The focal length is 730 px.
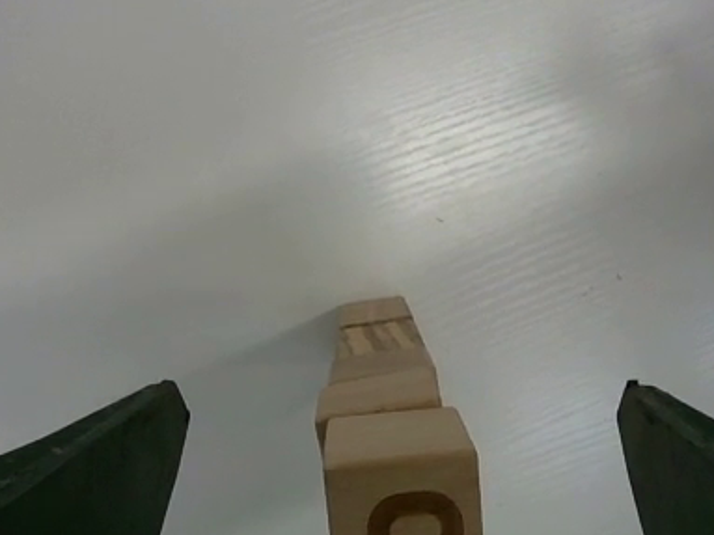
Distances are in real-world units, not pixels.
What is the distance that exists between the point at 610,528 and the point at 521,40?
0.244 metres

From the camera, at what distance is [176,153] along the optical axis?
1.102 ft

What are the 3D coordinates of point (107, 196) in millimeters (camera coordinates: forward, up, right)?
(338, 31, -110)

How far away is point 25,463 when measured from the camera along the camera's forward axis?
0.104m

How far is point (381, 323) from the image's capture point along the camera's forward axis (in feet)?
0.924

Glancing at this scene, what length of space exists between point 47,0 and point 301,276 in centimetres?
15.8

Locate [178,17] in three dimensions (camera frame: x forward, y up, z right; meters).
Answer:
(0.330, 0.108, -0.077)

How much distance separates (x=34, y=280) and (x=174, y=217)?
6.9cm

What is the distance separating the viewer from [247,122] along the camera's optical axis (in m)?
0.335

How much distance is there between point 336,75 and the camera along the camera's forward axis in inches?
13.10

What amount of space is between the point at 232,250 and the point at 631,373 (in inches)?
7.89

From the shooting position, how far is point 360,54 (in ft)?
1.088

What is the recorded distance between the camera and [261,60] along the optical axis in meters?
0.332

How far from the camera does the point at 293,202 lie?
1.110 feet

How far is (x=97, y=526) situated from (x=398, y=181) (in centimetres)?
24.5

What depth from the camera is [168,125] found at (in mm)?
335

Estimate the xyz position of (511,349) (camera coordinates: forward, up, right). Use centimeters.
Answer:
(34.6, -4.0, 7.5)

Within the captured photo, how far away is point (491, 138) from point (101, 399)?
217 millimetres
